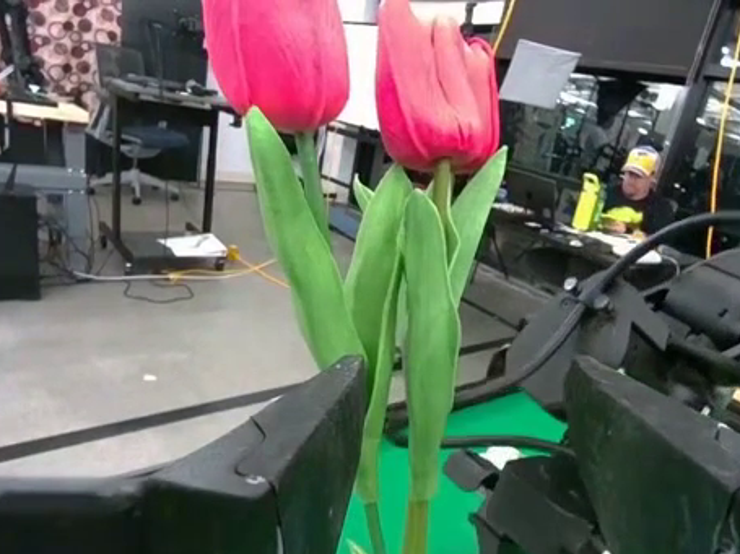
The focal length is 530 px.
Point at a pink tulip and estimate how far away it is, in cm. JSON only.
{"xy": [275, 43], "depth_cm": 11.8}
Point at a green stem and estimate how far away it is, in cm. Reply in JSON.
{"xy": [313, 200], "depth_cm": 13.4}
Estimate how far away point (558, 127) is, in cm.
368.0
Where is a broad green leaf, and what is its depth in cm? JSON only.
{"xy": [298, 241], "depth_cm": 12.7}
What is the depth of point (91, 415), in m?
1.714
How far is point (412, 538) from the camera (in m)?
0.186
